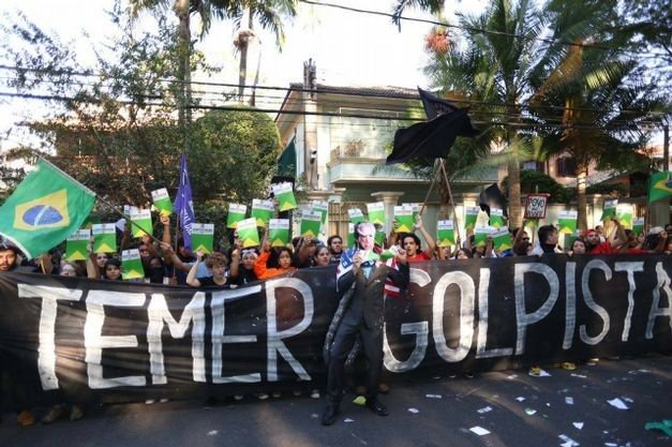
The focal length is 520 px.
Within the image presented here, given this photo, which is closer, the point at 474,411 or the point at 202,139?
the point at 474,411

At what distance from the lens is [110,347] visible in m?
4.51

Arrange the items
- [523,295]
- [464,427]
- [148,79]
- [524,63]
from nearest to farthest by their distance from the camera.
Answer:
[464,427] < [523,295] < [148,79] < [524,63]

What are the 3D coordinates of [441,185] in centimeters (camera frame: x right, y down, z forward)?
(327, -117, 1620)

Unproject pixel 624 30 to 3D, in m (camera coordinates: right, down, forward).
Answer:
(5.92, -3.96, 10.70)

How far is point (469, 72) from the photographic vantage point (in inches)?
522

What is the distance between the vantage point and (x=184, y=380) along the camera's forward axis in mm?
4652

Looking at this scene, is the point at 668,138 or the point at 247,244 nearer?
the point at 247,244

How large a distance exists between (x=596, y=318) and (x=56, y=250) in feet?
30.2

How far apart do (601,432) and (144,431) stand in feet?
11.8

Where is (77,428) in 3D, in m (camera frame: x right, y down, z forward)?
(-2.10, 1.66, 4.23)

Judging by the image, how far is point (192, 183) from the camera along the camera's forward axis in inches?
467

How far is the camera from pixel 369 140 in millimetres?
20922

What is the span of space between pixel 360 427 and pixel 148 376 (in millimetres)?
1906

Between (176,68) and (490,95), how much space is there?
7571 mm

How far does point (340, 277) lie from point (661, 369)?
12.8ft

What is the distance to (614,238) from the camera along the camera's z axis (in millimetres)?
7742

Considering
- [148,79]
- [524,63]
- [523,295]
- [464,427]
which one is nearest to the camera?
[464,427]

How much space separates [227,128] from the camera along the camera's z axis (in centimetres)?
1254

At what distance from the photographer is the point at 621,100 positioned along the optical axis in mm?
14008

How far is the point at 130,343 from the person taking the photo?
456cm

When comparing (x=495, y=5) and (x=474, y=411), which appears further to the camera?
(x=495, y=5)

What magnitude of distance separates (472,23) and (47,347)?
1192 cm
